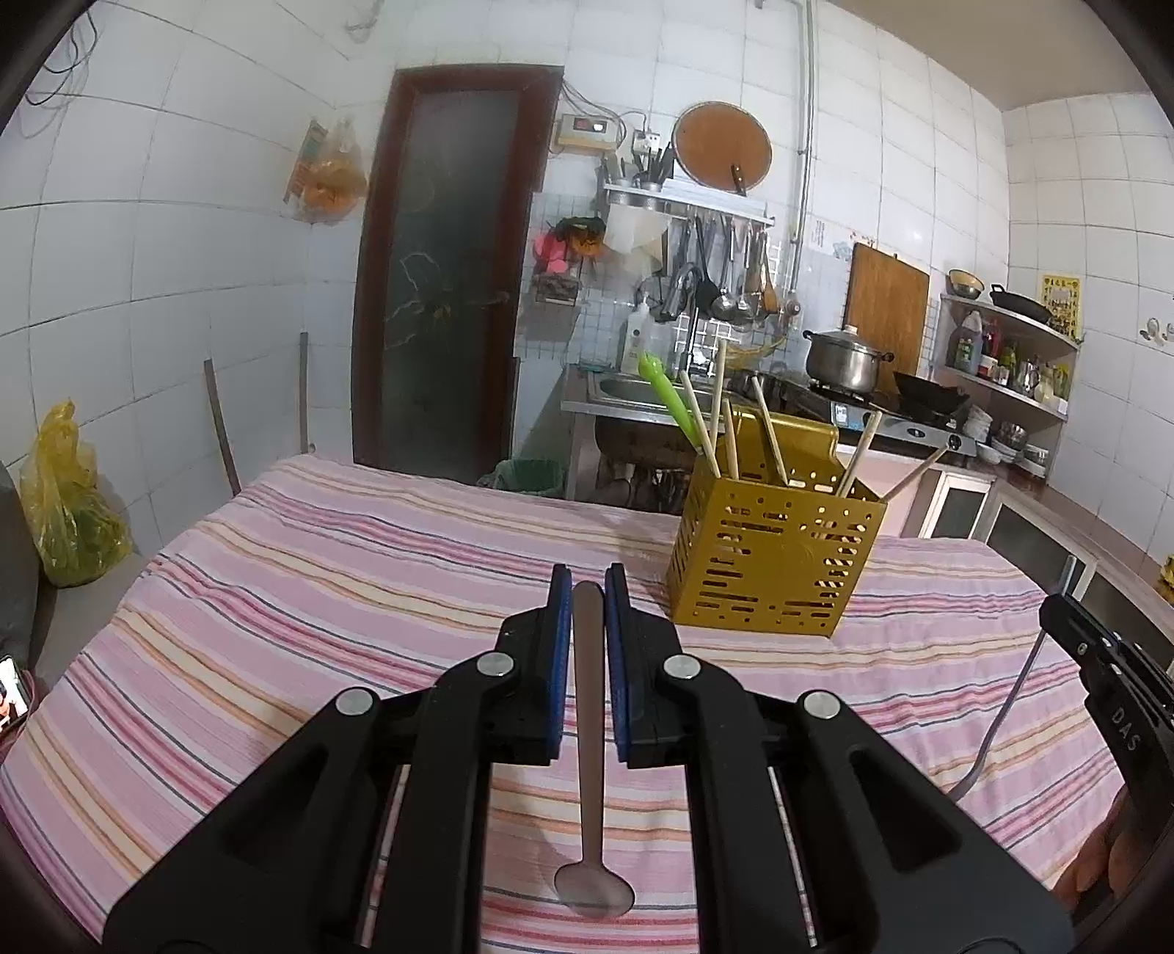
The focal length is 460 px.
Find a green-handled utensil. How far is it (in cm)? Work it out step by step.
Position in the image: (650, 365)
Opposite edges: (641, 356), (698, 432)
Size in the image = √((698 − 641)² + (432 − 356)²) = 95 px
Actual size ≈ 7.3 cm
Distance = focal length × actual size ÷ size in the image = 460 × 7.3 ÷ 95 = 35.3 cm
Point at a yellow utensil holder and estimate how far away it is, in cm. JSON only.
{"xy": [764, 555], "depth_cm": 31.8}
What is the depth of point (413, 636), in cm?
28.1
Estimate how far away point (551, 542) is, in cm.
42.7
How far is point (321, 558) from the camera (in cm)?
33.1
